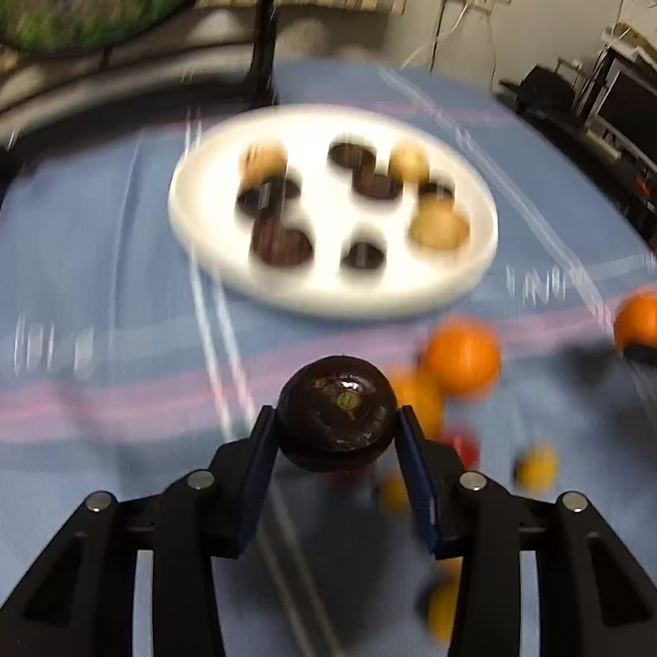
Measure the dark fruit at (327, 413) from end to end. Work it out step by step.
Actual span ≈ 3.9 cm
Edges: (276, 415), (395, 412)
Apparent span = √((395 - 276)² + (415 - 412)²) = 119 px
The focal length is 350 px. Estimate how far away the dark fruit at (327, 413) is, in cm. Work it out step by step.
Depth = focal length · actual span / apparent span = 350 · 3.9 / 119 = 11.5 cm
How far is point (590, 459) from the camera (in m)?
0.177
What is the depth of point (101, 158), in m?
0.285
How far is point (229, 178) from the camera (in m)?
0.268
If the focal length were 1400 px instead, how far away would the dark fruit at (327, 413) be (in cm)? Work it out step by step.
Depth = focal length · actual span / apparent span = 1400 · 3.9 / 119 = 45.9 cm
